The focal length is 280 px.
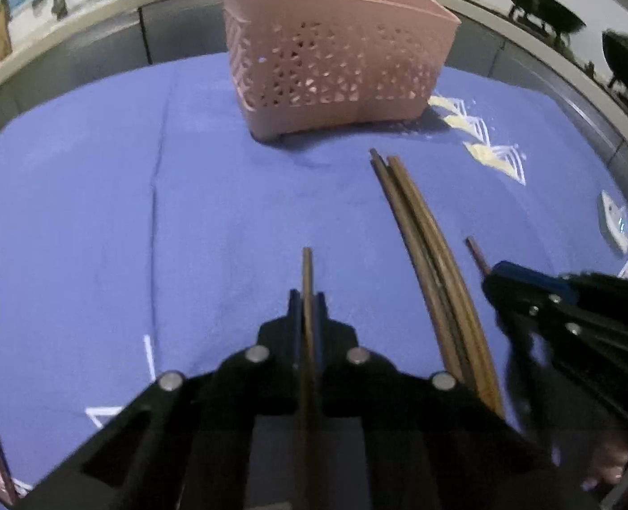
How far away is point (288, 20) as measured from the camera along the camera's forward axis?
10.4cm

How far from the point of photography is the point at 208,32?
44.7 centimetres

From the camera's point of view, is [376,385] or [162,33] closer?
[376,385]

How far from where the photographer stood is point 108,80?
0.755ft

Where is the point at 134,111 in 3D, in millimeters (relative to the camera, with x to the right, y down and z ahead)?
(-164, -128, 187)

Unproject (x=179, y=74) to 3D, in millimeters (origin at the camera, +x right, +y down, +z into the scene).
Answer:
(-145, -194, 226)

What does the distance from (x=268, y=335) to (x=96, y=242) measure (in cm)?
12.4

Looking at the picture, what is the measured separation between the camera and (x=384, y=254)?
0.14 metres

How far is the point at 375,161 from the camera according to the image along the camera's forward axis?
0.571 ft

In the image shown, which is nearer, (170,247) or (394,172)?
(170,247)

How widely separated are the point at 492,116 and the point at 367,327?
30.1cm

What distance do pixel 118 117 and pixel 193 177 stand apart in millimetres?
133

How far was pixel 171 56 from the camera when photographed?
45.1cm

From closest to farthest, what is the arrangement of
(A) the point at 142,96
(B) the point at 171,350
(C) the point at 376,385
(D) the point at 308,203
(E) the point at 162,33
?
(C) the point at 376,385, (B) the point at 171,350, (D) the point at 308,203, (A) the point at 142,96, (E) the point at 162,33

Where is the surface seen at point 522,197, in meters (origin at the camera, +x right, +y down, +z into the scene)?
(0.181, -0.046, 0.185)

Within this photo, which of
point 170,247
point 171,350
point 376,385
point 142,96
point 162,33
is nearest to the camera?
point 376,385

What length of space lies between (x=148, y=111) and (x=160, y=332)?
19.3 cm

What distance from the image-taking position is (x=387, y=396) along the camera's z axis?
0.210ft

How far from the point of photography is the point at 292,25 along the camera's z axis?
0.11 metres

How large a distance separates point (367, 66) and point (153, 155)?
0.519ft

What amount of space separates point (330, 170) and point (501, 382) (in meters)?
0.17

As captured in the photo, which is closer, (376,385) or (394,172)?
(376,385)

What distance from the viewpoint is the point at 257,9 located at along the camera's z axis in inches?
3.66
